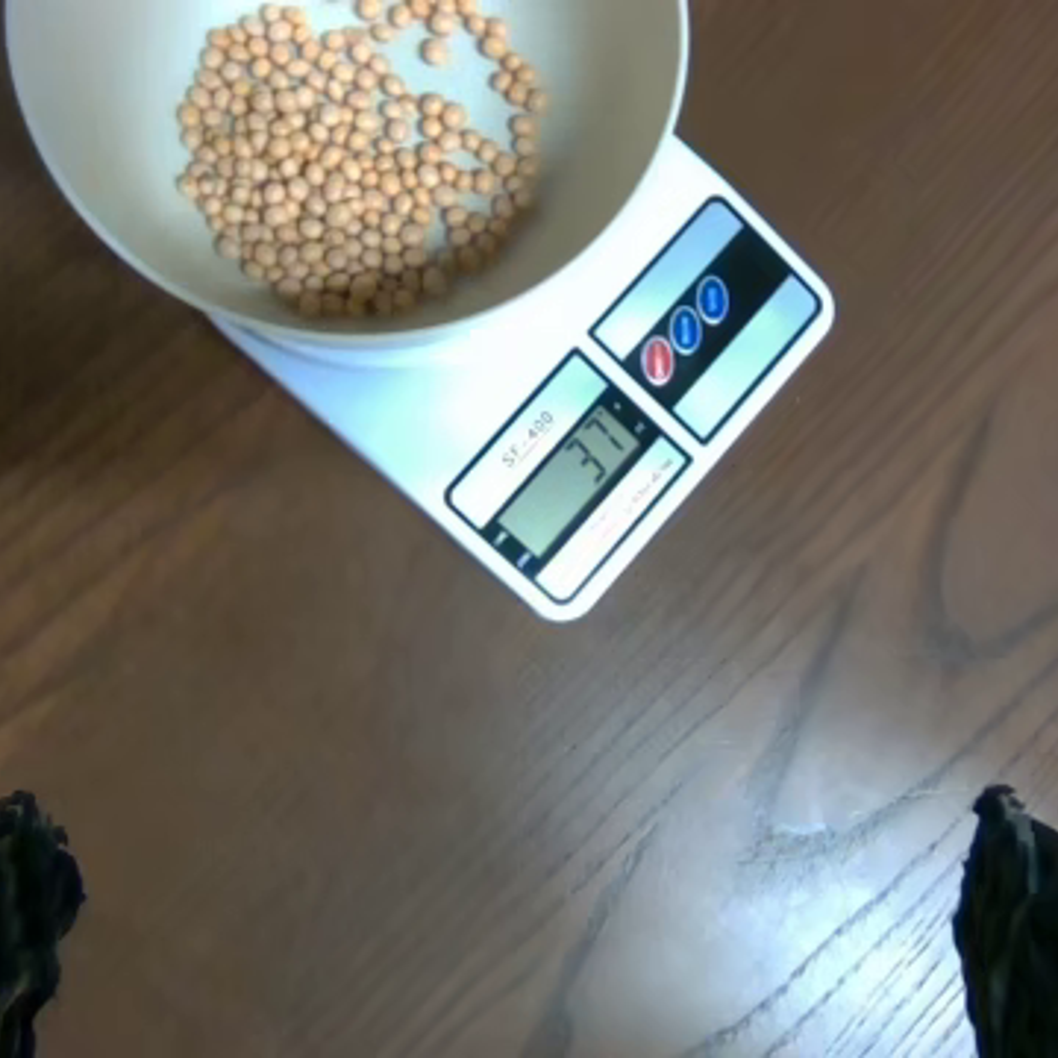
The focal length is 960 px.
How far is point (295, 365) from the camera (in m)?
0.305
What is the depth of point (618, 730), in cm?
32.9
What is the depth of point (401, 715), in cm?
32.3
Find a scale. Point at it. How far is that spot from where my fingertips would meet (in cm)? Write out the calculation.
Where the fingertips would meet: pixel (513, 869), depth ≈ 9.5 cm
Scale: pixel (553, 436), depth ≈ 31.5 cm
Forward = object depth - fingertip depth = 31.5 - 9.5 = 22.0 cm
Right of the fingertips ≈ 1.1 cm
Down from the fingertips ≈ -6.5 cm
Distance = sqrt(forward^2 + right^2 + down^2) = sqrt(22.0^2 + 1.1^2 + (-6.5)^2) = 23.0 cm
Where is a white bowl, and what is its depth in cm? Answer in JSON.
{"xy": [101, 54], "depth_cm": 25.3}
